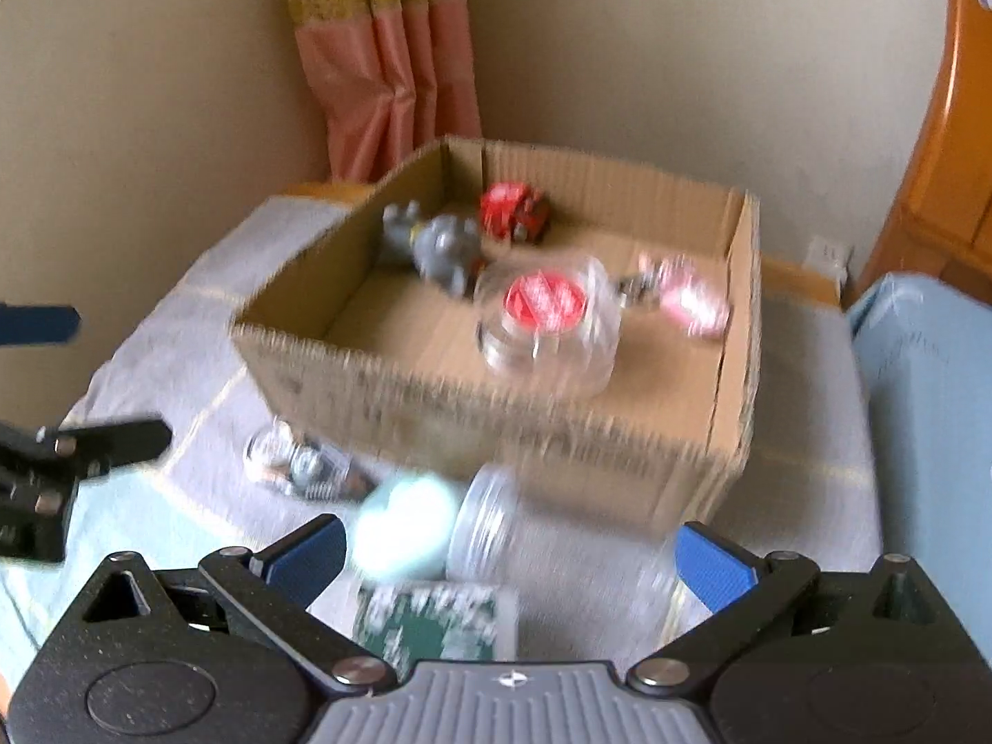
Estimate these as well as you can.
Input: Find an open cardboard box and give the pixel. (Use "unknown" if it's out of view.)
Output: [503, 412]
